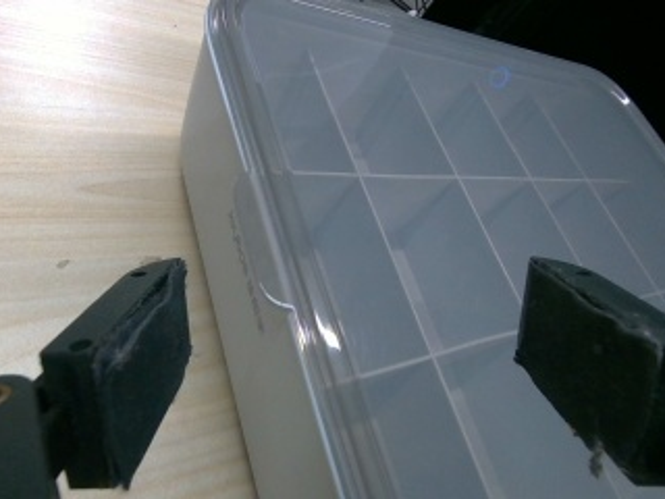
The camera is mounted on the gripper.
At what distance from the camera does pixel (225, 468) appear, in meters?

0.167 m

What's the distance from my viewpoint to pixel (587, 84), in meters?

0.319 m

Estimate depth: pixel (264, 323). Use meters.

0.137 m

